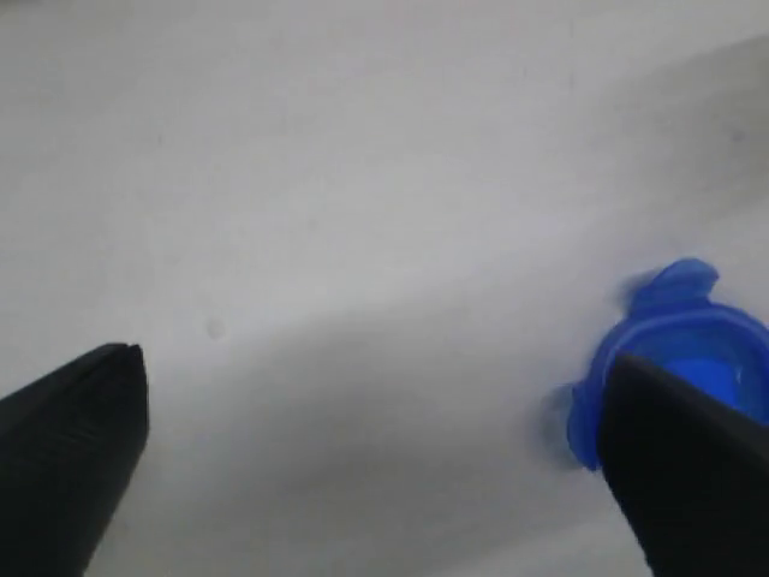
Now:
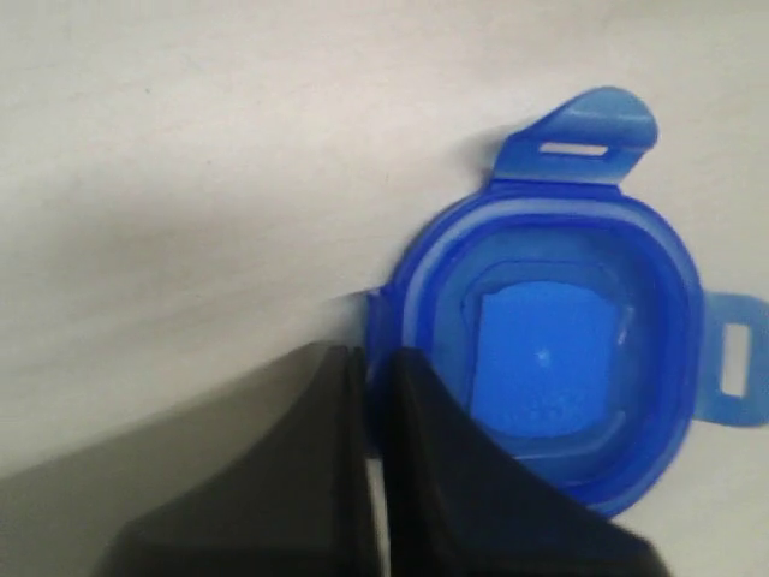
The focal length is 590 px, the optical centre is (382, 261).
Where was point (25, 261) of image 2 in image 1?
[417, 364]
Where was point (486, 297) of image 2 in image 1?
hidden
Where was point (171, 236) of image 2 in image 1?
[477, 349]
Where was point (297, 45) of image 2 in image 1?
[529, 253]
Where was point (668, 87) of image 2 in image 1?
[747, 249]
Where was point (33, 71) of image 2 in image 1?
[417, 280]
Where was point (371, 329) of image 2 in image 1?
[580, 396]
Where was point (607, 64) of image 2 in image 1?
[704, 241]
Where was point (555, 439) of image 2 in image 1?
hidden
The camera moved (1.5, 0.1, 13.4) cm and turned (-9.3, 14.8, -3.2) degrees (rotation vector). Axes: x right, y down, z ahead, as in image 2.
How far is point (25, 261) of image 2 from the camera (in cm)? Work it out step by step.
Same point in image 1: (417, 364)
Lens distortion: small
Without the rotation = (417, 364) rotated by (9.3, -14.8, 3.2) degrees = (260, 265)
Disparity in x = 260 - 25 = 235 px
Pixels from centre = 260 - 382 = -122 px
Depth = (focal length * move right - pixels from centre * move ahead) / disparity = (590 * 1.5 - (-122) * 13.4) / 235 = (885 - (-1634.8)) / 235 = 2519.8 / 235 = 10.7 cm
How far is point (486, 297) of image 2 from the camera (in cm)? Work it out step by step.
Same point in image 1: hidden, so can't triangulate
Depth ≈ 13.5 cm
